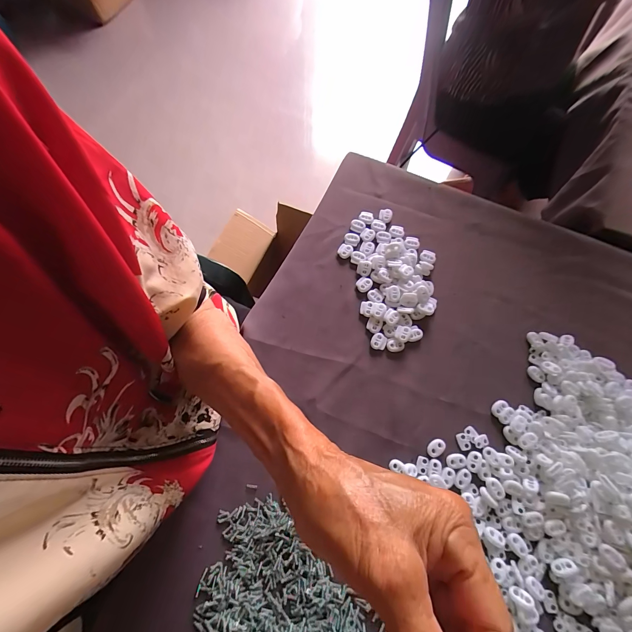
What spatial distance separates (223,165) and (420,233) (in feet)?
3.009

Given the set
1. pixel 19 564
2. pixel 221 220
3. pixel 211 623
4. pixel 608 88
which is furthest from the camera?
pixel 221 220

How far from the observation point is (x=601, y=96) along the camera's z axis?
0.586 meters

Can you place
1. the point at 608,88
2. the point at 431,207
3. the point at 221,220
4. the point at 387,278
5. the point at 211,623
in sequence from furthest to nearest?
the point at 221,220 → the point at 608,88 → the point at 431,207 → the point at 387,278 → the point at 211,623

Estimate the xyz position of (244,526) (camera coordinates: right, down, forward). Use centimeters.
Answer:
(-7.6, 22.4, 33.4)

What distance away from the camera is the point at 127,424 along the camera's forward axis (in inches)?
10.72

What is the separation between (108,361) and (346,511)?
0.187 m

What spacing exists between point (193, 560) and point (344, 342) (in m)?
0.285

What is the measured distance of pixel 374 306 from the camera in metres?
0.414

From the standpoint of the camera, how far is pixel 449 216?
47.1 centimetres

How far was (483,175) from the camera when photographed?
0.804 m

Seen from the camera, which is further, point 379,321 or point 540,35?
point 540,35

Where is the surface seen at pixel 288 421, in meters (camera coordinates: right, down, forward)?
(-0.017, 0.063, 0.187)

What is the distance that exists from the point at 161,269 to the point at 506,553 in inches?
17.14

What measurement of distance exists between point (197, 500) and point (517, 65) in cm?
86.8

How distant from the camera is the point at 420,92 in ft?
2.493

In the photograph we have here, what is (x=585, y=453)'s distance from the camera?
0.348 metres

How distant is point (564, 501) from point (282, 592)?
0.306 m

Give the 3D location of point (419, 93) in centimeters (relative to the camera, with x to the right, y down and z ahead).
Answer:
(24.9, -53.5, 75.8)

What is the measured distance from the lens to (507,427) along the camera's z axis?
371 mm

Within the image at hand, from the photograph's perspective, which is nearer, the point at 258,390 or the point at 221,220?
the point at 258,390

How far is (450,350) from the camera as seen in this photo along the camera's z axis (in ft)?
1.344

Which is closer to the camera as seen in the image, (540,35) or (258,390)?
(258,390)
